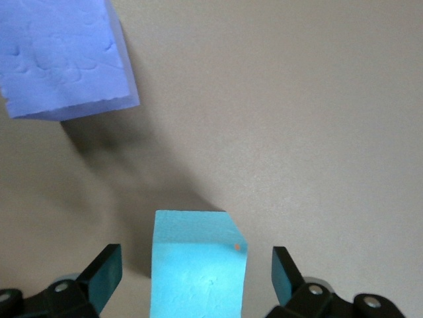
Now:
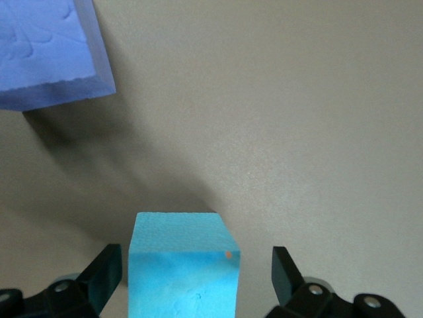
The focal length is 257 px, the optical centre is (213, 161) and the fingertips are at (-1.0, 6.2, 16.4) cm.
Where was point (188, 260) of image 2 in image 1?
[202, 251]
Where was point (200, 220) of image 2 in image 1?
[212, 218]
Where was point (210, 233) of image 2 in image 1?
[221, 229]
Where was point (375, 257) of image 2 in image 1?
[372, 256]
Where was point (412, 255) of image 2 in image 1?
[408, 255]
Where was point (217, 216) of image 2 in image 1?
[227, 214]
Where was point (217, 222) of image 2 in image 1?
[226, 219]
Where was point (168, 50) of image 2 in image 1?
[185, 67]
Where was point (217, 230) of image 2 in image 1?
[227, 227]
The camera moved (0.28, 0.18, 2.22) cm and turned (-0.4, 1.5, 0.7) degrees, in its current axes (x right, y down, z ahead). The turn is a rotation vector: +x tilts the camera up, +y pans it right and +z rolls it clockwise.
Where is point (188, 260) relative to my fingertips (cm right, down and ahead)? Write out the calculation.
Match in image 1: (202, 251)
Lens distortion: small
With the camera's turn undone = (202, 251) rotated by (0.4, -1.5, -0.7) degrees = (196, 249)
Shift in y = 249 - 260 = -11 px
Pixels from centre = 249 - 161 = 88 px
Depth = (focal length * move down - pixels from centre * move ahead) / shift = (257 * 0.18 - 88 * 2.22) / (-11) = (46.26 - 195.36) / (-11) = -149.1 / (-11) = 13.6 cm
Right of the camera = (x - centre x) * depth / focal length = (188 - 213) * 13.6 / 257 = -1.3 cm
Down from the camera = (y - centre y) * depth / focal length = (260 - 161) * 13.6 / 257 = 5.2 cm
Offset = (right, down, depth) - fingertips = (-1.3, 5.2, 13.6) - (-1.0, 6.2, 16.4) = (-0.3, -1.0, -2.8) cm
Would closing now pinch that exact spot? maybe
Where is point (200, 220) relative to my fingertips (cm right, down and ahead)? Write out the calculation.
Match in image 1: (212, 218)
Lens distortion: small
With the camera's turn undone = (212, 218) rotated by (0.4, -1.5, -0.7) degrees = (206, 216)
Shift in x = 206 - 200 = 6 px, too small to triangulate
Estimated depth ~ 17.3 cm
Right of the camera = (x - centre x) * depth / focal length = (200 - 213) * 17.3 / 257 = -0.9 cm
Down from the camera = (y - centre y) * depth / focal length = (220 - 161) * 17.3 / 257 = 4.0 cm
Offset = (right, down, depth) - fingertips = (-0.9, 4.0, 17.3) - (-1.0, 6.2, 16.4) = (0.1, -2.2, 0.9) cm
Would closing now pinch that exact spot? no
